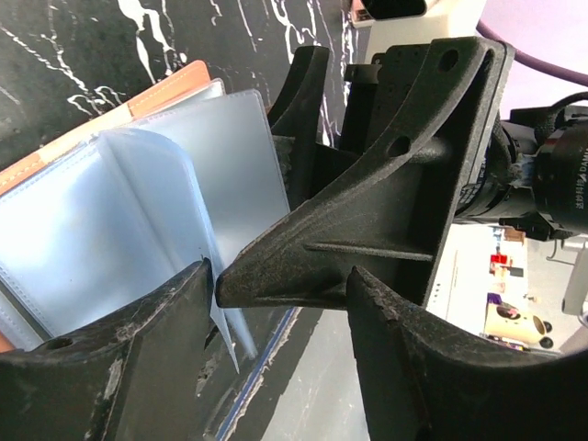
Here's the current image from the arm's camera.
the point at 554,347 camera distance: 103.6 in
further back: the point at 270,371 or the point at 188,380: the point at 270,371
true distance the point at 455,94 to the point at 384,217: 1.9 in
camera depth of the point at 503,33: 23.7 in
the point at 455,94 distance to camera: 5.1 in
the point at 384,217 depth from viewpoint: 5.9 in
